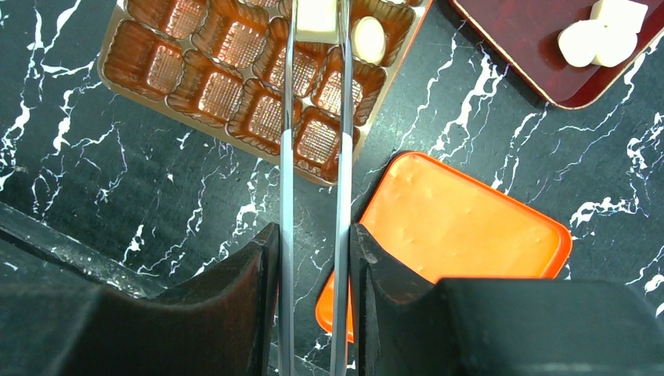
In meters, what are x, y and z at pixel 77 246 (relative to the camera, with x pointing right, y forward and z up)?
(-0.232, 0.306, -0.050)

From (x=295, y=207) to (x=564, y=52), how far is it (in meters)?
0.258

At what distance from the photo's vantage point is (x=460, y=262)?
12.43 inches

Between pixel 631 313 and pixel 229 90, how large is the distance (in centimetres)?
27.7

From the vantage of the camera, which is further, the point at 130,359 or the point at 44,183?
the point at 44,183

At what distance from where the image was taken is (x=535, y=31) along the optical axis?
0.284 meters

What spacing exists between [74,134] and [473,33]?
351 millimetres

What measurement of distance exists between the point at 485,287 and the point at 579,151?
34.6cm

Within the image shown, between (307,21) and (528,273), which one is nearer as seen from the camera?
(307,21)

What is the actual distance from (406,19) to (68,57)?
274 mm

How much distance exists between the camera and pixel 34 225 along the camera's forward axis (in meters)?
0.301

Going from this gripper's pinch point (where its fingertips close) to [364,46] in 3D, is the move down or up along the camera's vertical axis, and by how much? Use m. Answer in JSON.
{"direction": "up", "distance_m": 0.125}

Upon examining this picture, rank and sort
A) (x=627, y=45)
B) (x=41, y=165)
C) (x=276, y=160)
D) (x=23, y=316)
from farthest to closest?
1. (x=41, y=165)
2. (x=627, y=45)
3. (x=276, y=160)
4. (x=23, y=316)

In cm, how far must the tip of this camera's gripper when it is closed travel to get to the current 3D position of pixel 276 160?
9.7

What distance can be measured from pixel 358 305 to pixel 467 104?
25.0 cm

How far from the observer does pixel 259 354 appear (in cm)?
9.6

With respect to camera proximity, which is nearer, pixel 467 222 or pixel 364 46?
pixel 364 46

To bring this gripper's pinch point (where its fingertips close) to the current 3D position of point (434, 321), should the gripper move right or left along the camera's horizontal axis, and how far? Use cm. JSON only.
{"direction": "right", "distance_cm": 2.0}

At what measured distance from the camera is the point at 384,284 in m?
0.079

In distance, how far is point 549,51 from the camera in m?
0.287

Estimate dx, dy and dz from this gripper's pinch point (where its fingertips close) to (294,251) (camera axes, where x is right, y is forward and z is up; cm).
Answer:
(-2.7, 16.6, -3.8)

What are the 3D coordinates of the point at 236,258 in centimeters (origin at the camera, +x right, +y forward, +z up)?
(-2.8, 10.1, -2.0)

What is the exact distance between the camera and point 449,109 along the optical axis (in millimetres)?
295

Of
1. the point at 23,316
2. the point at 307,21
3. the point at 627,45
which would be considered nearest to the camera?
the point at 23,316

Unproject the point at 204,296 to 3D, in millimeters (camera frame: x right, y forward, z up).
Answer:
(-27, 71, -22)

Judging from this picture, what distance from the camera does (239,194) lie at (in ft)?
0.993

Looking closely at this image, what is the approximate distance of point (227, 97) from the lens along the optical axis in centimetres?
26.9
